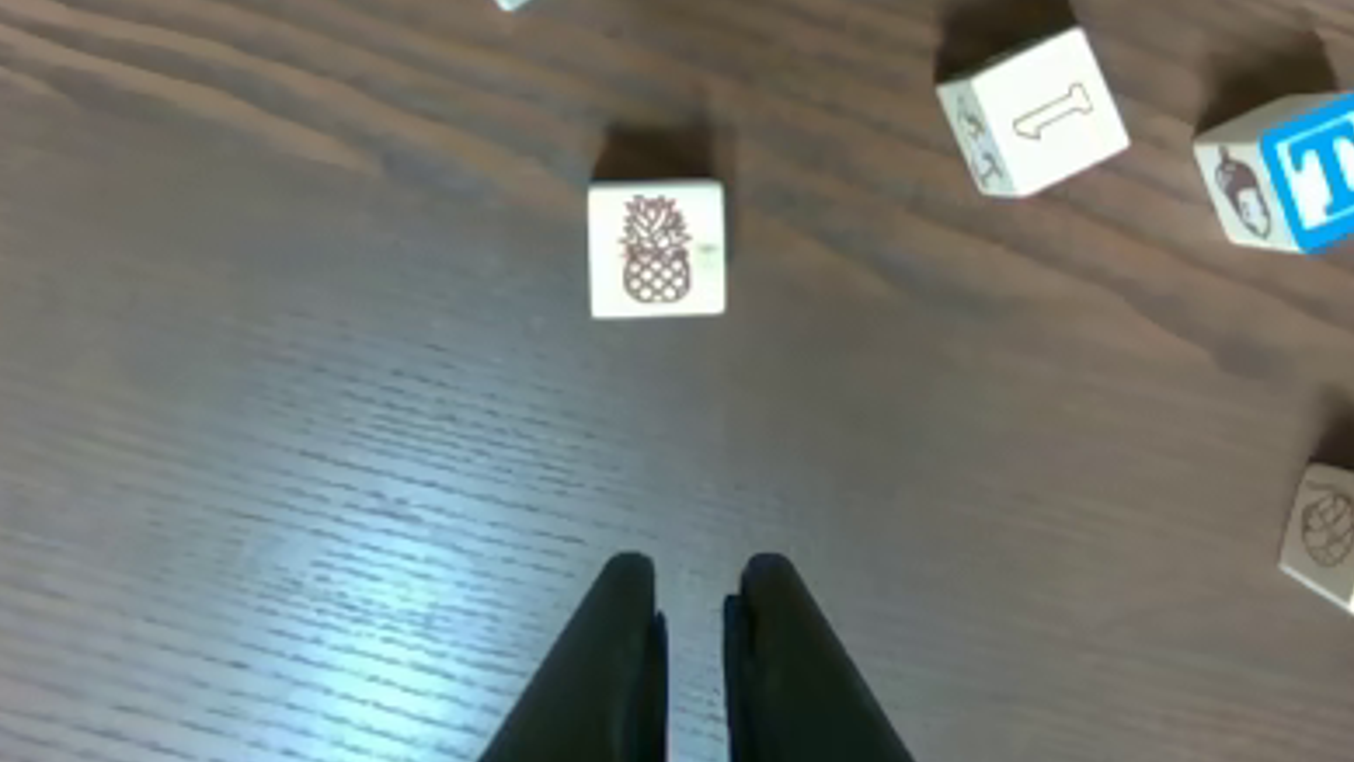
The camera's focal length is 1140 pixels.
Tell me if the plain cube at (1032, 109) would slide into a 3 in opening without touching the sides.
yep
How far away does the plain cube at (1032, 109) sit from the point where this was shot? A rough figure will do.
Maybe 0.26 m.
